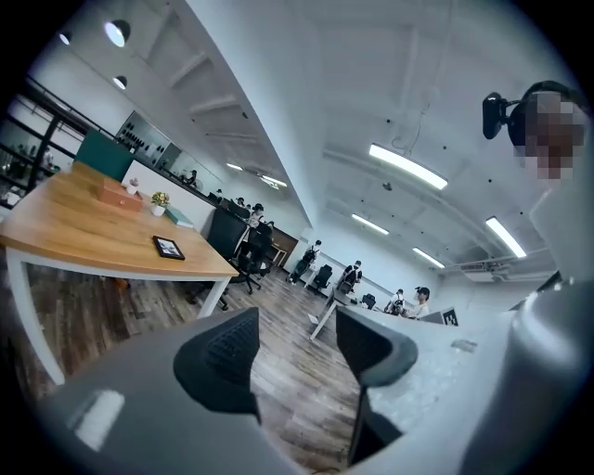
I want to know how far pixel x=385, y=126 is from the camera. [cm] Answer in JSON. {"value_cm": 176.3}
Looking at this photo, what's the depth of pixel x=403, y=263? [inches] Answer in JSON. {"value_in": 171.6}
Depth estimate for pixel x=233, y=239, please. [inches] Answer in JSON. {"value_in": 68.9}
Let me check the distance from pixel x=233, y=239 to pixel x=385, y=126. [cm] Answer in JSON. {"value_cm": 301.8}
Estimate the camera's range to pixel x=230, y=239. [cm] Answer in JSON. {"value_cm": 170.7}
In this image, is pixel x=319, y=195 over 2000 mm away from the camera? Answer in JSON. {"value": true}
